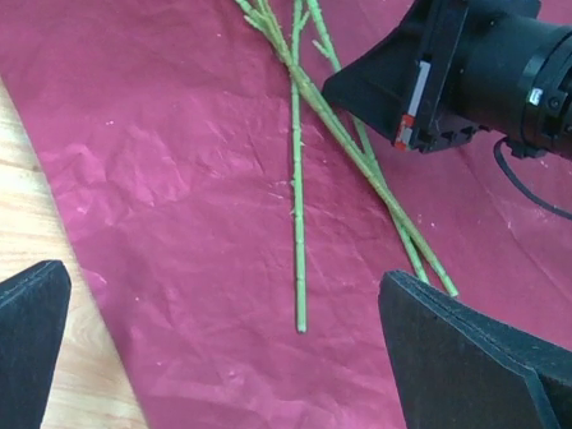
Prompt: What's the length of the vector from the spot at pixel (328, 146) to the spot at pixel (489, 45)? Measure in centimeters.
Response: Straight line: 12.2 centimeters.

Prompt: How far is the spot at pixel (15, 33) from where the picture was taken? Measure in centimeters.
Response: It's about 32.0 centimeters away.

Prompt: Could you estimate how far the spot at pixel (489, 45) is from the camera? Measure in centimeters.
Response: 27.7 centimeters.

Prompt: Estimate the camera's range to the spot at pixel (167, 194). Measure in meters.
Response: It's roughly 0.319 meters from the lens.

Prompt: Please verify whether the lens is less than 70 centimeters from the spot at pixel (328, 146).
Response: yes

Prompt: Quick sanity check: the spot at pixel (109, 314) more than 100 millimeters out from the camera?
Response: yes

